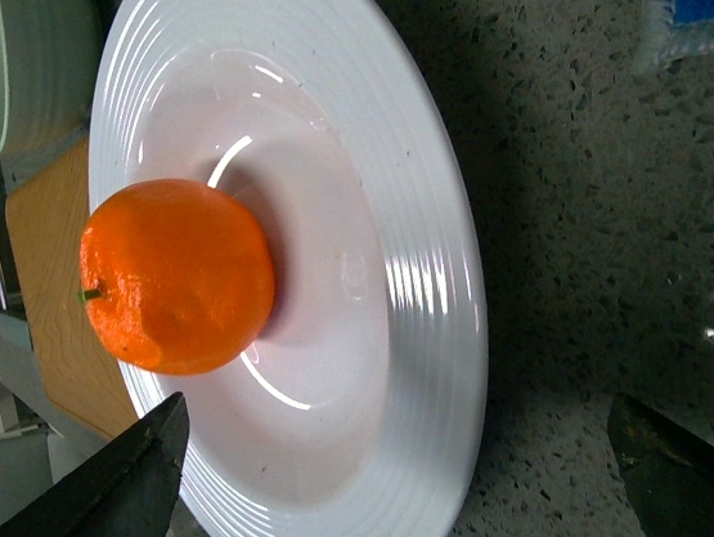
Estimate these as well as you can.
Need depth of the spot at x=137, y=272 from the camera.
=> 0.159 m, roughly.
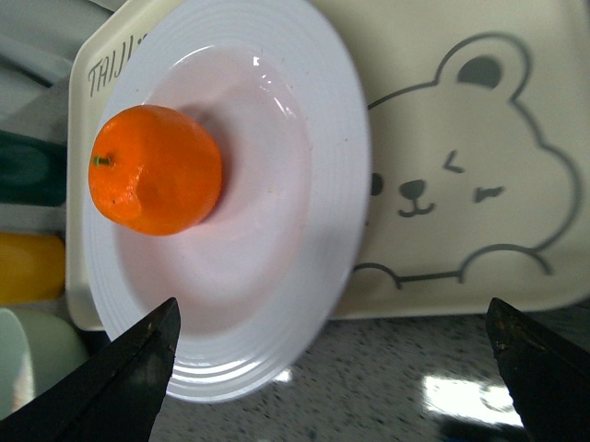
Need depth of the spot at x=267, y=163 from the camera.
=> 0.198 m, roughly.
